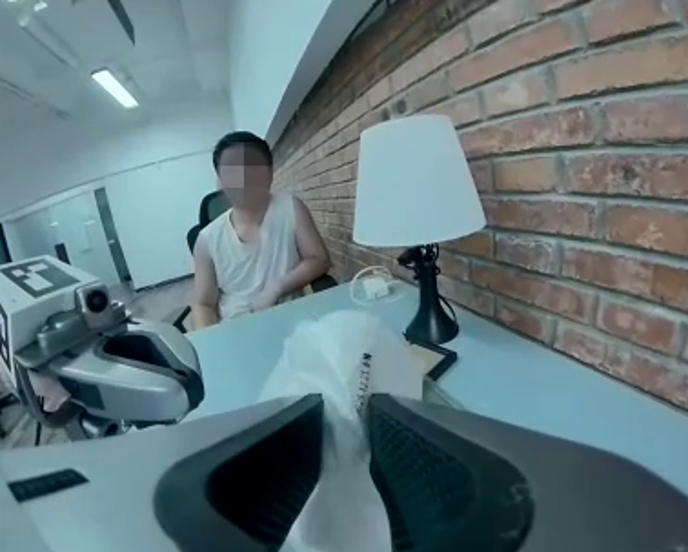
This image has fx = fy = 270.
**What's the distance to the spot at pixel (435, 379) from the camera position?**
Looks like 372 millimeters.

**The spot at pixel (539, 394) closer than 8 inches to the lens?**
no

